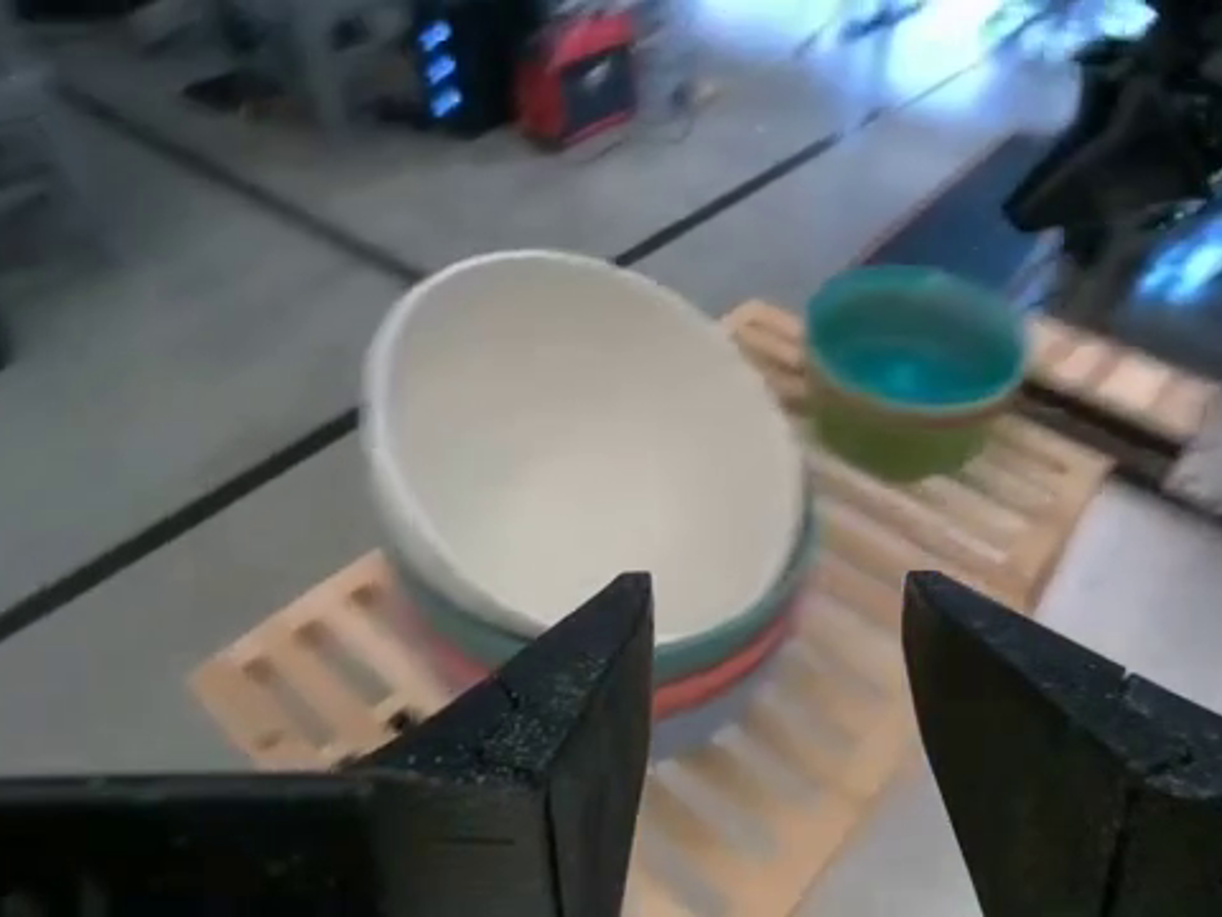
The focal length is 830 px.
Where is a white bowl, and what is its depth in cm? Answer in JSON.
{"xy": [571, 436], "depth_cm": 31.9}
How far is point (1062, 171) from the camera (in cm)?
37.7
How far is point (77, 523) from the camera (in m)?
1.786
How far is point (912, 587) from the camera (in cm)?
10.4
